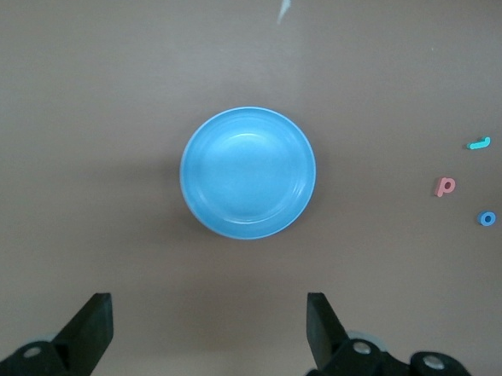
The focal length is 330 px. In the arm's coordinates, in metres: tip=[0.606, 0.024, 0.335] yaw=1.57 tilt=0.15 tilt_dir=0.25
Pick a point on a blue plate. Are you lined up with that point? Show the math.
Blue plate: pixel (248, 173)
Going straight down, the gripper lands at: (216, 165)
Error right in the image ≈ 0.048 m
Error up in the image ≈ -0.015 m
Image right, in the arm's axes = (cos(yaw), sin(yaw)) = (cos(1.57), sin(1.57)) = (0.001, 1.000)
Image up, in the arm's axes = (-sin(yaw), cos(yaw)) = (-1.000, 0.001)
Move = error right · image right + error up · image up = 0.048 · (0.001, 1.000) + (-0.015) · (-1.000, 0.001) = (0.015, 0.048) m
New position = tip + move = (0.606, 0.024) + (0.015, 0.048) = (0.621, 0.072) m
Distance to move = √(0.015² + 0.048²) = 0.050 m
Lined up (within 0.02 m)? 0.050 ≥ 0.02, so no
